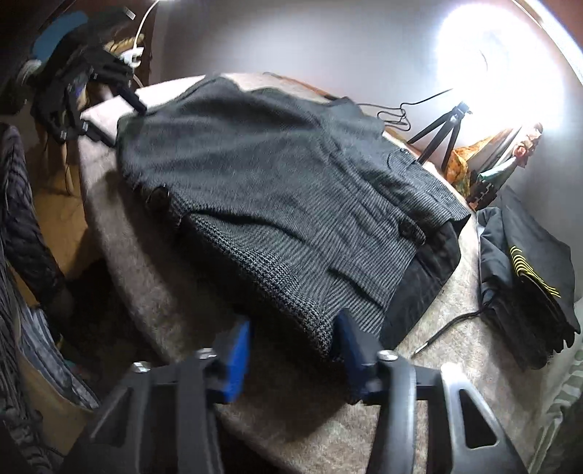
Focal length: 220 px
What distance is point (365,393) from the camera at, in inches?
2.5 inches
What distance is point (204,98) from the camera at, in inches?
8.3 inches
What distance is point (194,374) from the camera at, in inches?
2.4 inches
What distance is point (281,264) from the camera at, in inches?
4.6 inches
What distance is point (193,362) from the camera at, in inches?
2.7 inches
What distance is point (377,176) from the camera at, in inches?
8.8 inches
